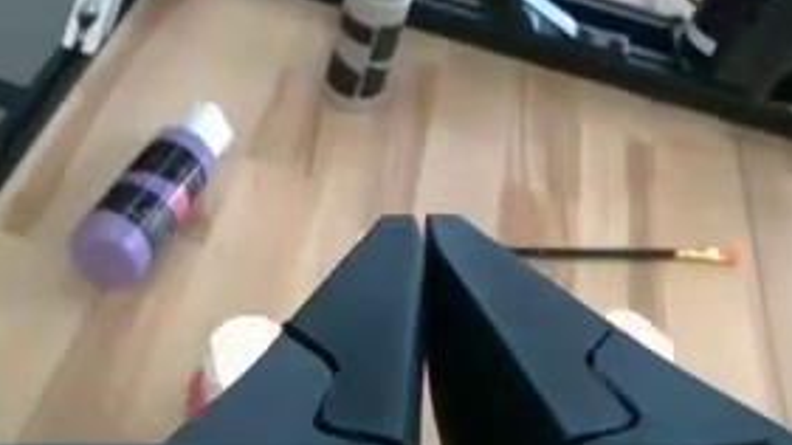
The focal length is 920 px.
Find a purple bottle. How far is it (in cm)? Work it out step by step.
Location: (142, 209)
Endpoints: (128, 171), (184, 218)
Size in pixels = √((184 − 128)² + (218 − 171)²) = 73 px
Physical size ≈ 3.2 cm
Distance = focal length × physical size / size in pixels = 920 × 3.2 / 73 = 40.3 cm
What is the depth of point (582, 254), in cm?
46.4
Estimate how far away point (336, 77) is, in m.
0.50
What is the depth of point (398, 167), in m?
0.48
